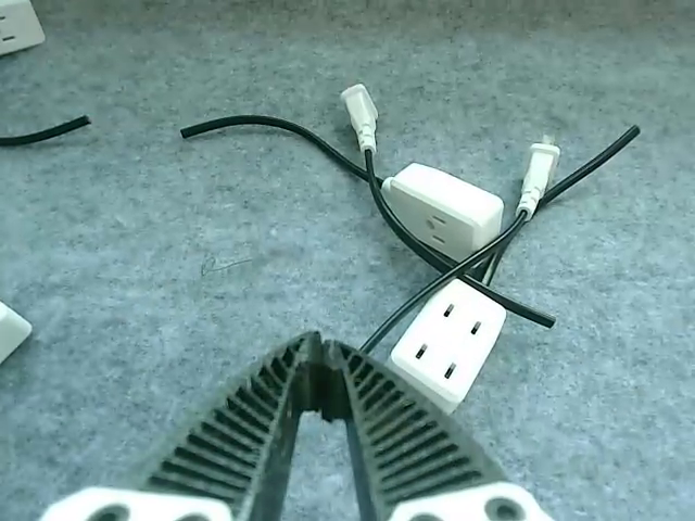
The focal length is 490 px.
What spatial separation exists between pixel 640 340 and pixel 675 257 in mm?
52

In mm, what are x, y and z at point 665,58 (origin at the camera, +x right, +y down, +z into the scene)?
(199, -134, 320)

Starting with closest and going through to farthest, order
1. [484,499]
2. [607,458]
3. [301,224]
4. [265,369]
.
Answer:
[484,499], [265,369], [607,458], [301,224]

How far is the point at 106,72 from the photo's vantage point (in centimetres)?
28.9

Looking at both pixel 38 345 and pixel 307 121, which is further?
pixel 307 121

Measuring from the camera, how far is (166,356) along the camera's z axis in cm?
18.9

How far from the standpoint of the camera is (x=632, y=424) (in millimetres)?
183

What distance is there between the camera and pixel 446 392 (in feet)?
0.54

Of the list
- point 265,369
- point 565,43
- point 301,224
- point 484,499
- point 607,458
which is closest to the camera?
point 484,499

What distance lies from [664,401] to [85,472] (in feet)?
0.69

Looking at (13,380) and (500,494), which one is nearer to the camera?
(500,494)

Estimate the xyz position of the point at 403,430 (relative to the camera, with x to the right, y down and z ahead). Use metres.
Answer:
(0.008, 0.032, 0.093)

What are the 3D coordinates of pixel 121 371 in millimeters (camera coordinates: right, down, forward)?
(-90, 41, 185)

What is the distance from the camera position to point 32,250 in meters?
0.21

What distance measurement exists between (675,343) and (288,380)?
176 mm

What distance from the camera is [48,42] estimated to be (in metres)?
0.30

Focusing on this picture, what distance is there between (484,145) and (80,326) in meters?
0.21

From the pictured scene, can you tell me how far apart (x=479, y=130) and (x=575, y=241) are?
0.275 feet

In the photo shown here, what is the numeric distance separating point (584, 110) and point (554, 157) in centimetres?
7.5

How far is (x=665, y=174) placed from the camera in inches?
10.20

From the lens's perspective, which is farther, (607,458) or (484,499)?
(607,458)

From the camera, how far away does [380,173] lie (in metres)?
0.25

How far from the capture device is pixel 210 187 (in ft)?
0.79
